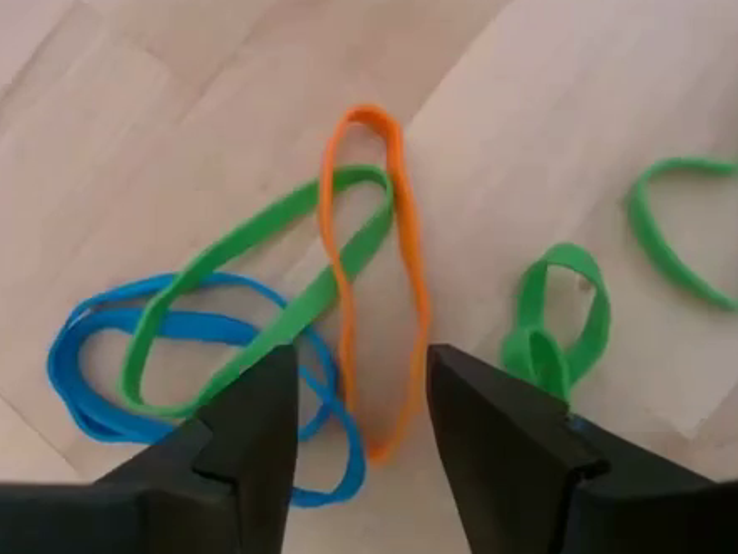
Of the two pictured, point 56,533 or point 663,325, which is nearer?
point 56,533

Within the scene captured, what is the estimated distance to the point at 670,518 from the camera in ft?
0.158

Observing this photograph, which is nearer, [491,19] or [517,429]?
[517,429]

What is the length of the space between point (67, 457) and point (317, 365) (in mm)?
65

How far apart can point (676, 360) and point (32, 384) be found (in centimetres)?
15.1

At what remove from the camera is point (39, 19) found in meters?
0.138

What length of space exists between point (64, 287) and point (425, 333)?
0.296ft

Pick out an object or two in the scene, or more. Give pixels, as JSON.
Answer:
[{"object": "orange rubber band", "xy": [374, 278]}]

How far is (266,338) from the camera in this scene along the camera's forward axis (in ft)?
0.409

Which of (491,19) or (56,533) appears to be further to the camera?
(491,19)

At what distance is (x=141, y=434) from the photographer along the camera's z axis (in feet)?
0.393

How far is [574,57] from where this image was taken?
0.135m

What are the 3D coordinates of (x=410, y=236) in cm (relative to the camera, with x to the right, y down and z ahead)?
(0.9, -0.9, 12.9)

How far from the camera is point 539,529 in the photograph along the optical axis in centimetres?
6.8

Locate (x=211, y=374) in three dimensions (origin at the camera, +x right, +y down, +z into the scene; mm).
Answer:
(-38, 23, 125)

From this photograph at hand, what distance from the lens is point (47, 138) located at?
13.4cm

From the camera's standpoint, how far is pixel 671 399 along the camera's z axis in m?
0.125

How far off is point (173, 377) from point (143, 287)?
0.90 inches
